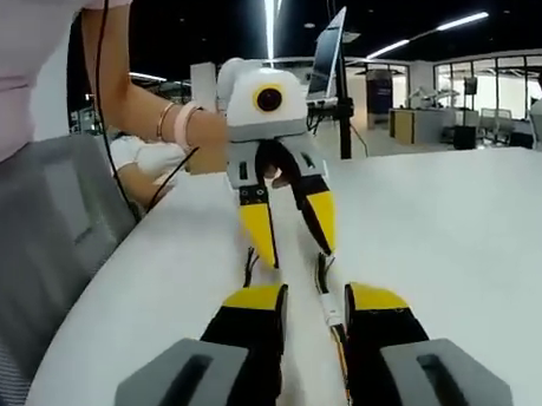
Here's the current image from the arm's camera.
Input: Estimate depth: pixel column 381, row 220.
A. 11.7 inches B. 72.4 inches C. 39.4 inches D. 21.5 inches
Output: A
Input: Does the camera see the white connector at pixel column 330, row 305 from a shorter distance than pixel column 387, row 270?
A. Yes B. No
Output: A
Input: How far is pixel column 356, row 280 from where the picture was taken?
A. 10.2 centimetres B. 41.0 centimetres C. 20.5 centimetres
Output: C
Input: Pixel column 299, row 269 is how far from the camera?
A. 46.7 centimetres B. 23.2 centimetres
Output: B
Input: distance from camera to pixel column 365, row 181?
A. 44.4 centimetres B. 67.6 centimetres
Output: A
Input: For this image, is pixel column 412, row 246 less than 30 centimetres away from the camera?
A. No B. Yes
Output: B
